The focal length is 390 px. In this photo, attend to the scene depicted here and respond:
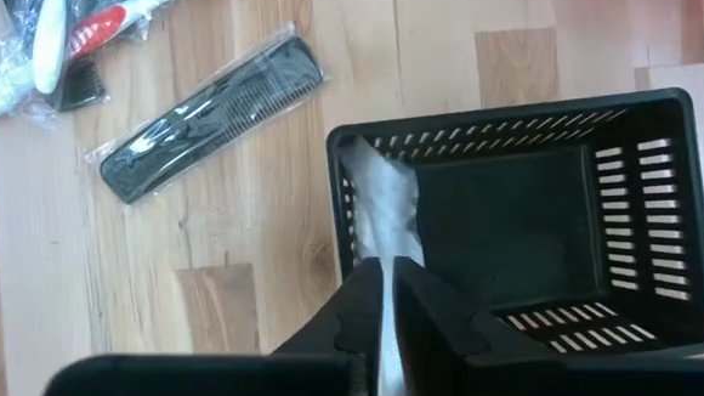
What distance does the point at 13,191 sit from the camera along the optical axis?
20.2cm

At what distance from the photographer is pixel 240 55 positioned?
0.687 ft

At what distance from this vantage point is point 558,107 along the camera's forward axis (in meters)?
0.167

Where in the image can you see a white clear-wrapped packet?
(382,207)

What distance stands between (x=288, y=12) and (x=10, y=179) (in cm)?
16.8

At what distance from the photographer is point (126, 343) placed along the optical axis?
20.3cm

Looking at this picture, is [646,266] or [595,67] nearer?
[646,266]

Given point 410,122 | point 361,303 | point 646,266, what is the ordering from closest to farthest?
point 361,303, point 410,122, point 646,266

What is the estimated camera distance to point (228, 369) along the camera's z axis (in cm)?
3.4

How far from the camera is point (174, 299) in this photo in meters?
0.205

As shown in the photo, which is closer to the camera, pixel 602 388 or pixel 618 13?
pixel 602 388

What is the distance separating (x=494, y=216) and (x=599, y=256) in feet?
0.210

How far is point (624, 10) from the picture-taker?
8.68 inches

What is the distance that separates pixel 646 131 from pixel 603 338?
0.100 m

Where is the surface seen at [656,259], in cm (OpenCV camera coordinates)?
(14.9, 3.0, 18.9)

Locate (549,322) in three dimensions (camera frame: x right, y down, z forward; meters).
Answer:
(0.102, 0.064, 0.200)

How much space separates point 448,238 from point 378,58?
0.342 ft

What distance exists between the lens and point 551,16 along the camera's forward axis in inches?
8.60
